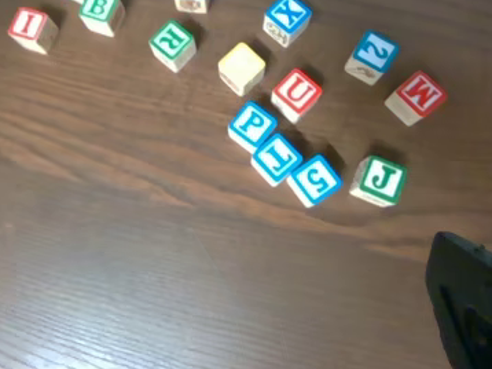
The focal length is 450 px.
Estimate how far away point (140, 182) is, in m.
0.397
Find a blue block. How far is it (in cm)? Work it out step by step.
Pixel: (254, 123)
Opposite edges: (239, 142), (263, 111)
Span in pixels = √((263 - 239)² + (142 - 111)²) = 39 px
Actual span ≈ 3.3 cm
Distance = focal length · actual span / span in pixels = 450 · 3.3 / 39 = 38.1 cm
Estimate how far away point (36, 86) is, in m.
0.433
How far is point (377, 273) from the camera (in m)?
0.356
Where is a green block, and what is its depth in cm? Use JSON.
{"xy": [172, 39], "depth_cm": 39.7}
